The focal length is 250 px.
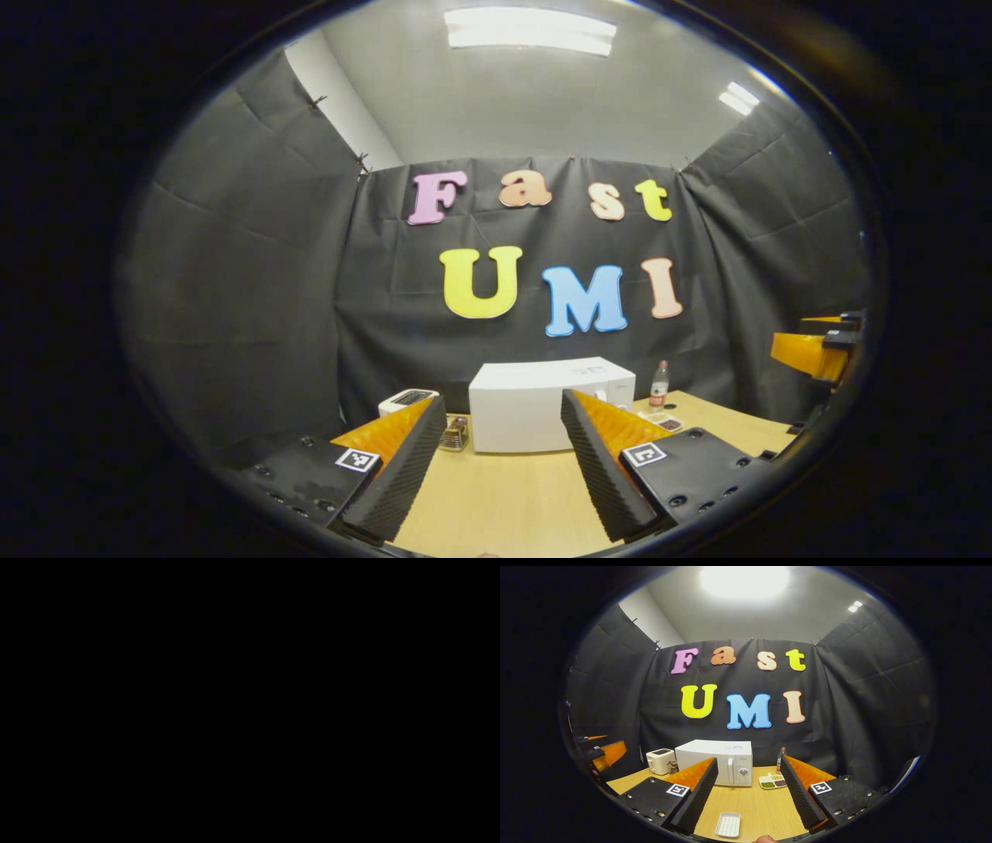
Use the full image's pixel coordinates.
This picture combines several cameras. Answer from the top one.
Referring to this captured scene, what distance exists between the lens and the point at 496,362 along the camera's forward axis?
0.939 m

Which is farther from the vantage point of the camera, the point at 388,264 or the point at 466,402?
the point at 388,264

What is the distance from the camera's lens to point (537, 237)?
3.569ft

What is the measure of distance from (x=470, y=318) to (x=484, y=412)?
0.476 metres

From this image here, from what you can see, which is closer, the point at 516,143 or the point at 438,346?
the point at 438,346

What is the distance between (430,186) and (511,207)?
1.517 feet

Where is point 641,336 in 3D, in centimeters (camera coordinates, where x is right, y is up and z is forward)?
(64.6, -26.1, 94.0)

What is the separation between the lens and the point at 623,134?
1.834m

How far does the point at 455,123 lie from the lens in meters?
2.097

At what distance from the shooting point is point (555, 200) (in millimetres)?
1140

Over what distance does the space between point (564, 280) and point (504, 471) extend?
84.0cm

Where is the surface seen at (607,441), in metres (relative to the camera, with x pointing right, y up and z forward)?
(0.046, -0.074, 0.075)

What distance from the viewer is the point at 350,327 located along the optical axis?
0.932 metres

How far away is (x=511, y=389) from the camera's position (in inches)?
22.06

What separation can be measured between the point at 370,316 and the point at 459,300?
15.51 inches

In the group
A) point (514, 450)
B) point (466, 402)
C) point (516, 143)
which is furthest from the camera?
point (516, 143)

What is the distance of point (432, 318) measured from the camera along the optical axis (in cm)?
96.9
